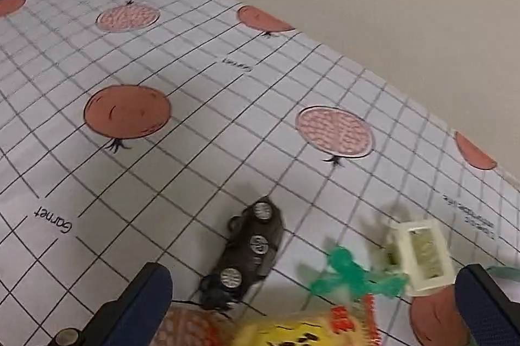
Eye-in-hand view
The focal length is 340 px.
[request] Would you mind estimating how wide the small black toy car is? No need to be exact. Use a full sentence.
[reply] The small black toy car is roughly 27 millimetres across.
